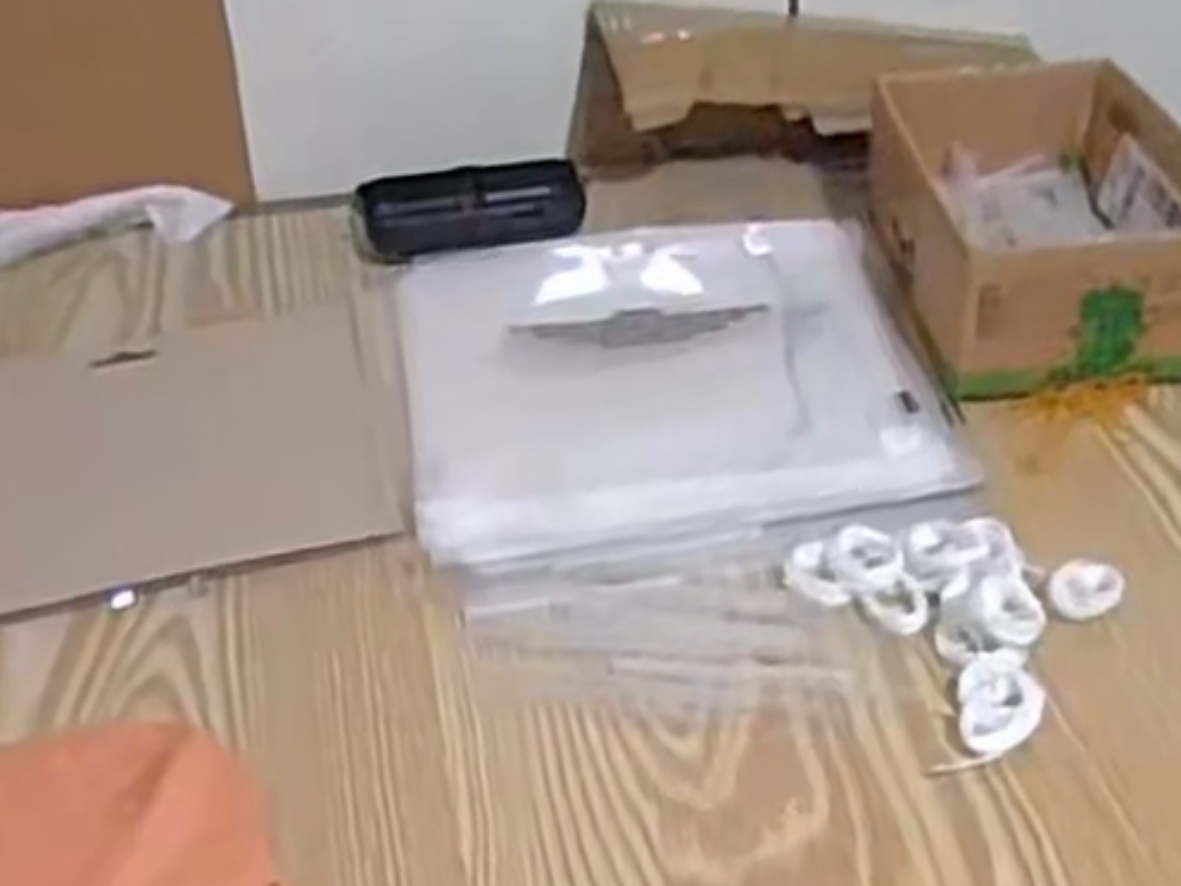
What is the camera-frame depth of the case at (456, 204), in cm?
80.1
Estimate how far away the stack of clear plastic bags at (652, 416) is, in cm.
68.5
